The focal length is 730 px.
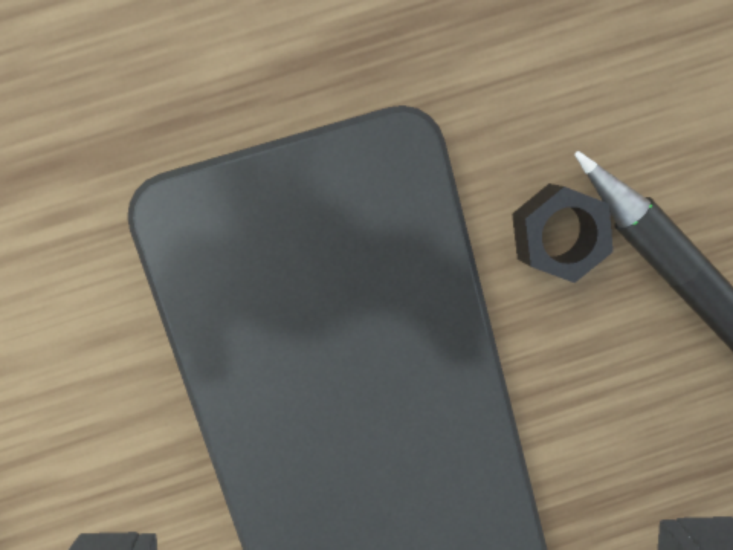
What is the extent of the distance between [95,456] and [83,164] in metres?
0.07

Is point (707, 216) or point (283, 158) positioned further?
point (707, 216)

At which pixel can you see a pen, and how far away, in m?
[704, 287], 0.170 m

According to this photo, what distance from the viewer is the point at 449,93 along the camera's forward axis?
0.17 meters

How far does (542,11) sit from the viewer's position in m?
0.16

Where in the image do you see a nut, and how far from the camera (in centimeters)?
(585, 243), 17.0 centimeters

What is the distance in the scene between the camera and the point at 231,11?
0.16m

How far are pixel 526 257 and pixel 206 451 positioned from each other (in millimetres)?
89

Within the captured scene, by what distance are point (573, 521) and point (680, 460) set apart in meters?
0.03

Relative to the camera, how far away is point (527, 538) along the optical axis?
180 mm

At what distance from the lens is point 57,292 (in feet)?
0.54

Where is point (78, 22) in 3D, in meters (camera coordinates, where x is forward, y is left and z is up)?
(0.153, 0.061, 0.054)

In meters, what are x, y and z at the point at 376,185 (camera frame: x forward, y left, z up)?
(0.159, -0.002, 0.019)

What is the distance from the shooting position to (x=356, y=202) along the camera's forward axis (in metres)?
0.16

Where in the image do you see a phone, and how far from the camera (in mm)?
[339, 341], 165 mm

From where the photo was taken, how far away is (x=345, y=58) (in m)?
0.16

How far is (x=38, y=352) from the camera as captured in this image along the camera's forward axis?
166 millimetres

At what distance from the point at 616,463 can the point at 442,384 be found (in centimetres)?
5.5
